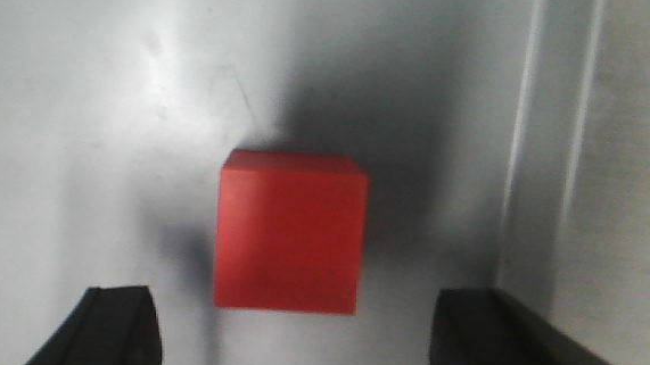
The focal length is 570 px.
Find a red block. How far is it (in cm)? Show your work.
Pixel: (291, 208)
Endpoints: (218, 227), (362, 236)
Apparent size = sqrt((362 - 218)^2 + (236 - 227)^2) = 144 px
True size: about 3.5 cm
Distance = focal length * true size / apparent size = 570 * 3.5 / 144 = 13.9 cm
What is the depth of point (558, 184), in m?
0.17
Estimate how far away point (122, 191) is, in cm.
17.1
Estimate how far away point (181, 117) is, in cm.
16.7
